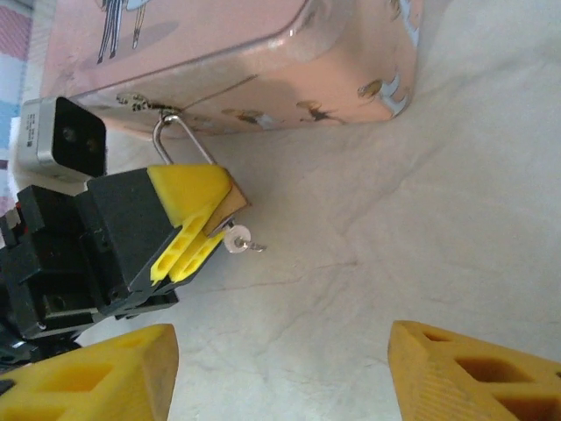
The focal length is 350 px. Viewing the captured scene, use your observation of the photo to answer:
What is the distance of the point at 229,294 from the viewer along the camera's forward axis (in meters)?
0.226

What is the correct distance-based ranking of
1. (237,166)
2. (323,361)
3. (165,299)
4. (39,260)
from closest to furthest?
(39,260), (323,361), (165,299), (237,166)

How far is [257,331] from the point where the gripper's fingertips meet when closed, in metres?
0.122

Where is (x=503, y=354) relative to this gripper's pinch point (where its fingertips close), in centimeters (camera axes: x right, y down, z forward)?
(4.5, -0.6, -2.3)

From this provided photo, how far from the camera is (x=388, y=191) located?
0.168 metres

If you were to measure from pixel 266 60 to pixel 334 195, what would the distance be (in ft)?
0.283

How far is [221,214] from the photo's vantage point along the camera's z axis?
182mm

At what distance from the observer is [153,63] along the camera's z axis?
0.501 ft

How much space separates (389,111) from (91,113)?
17.9 cm

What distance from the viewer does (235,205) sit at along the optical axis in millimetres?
185

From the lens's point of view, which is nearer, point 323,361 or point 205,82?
point 205,82

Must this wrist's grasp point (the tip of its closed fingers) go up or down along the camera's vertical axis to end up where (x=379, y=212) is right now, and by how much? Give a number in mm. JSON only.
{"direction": "up", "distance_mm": 35}

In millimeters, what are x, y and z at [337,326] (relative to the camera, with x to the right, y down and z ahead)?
(31, 59, 176)

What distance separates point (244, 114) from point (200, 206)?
0.060 meters

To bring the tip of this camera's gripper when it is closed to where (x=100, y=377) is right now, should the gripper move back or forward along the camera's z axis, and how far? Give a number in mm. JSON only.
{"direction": "back", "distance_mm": 22}

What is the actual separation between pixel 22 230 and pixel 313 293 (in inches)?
5.72

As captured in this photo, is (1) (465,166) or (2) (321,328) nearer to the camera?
(1) (465,166)

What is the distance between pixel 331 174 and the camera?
189 millimetres

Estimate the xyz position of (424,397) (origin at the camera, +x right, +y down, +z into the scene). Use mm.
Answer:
(31, 39, 72)

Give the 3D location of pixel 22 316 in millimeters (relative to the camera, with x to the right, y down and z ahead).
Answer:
(-106, 43, 142)

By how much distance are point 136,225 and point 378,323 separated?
0.401 feet

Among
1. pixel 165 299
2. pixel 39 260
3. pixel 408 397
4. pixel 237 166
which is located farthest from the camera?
pixel 237 166

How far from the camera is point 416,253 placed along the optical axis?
0.156m

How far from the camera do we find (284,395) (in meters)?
0.191

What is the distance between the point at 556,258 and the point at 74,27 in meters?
0.287

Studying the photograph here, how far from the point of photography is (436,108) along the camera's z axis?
0.519 ft

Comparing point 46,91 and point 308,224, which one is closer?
point 308,224
